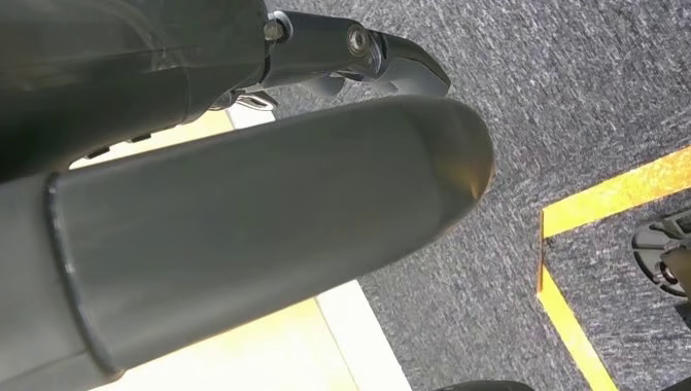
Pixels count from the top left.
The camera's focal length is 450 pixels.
[INFO] the point at (x=512, y=323) depth: 791 mm
[INFO] true distance the point at (x=540, y=1) to the point at (x=614, y=197): 267 mm
[INFO] closer to viewer the point at (x=285, y=357) vs the point at (x=628, y=269): the point at (x=628, y=269)
[INFO] the point at (x=540, y=1) depth (from camera): 580 mm
[INFO] depth reading for the point at (x=614, y=197): 581 mm
[INFO] lens-to-point at (x=589, y=181) distance: 604 mm
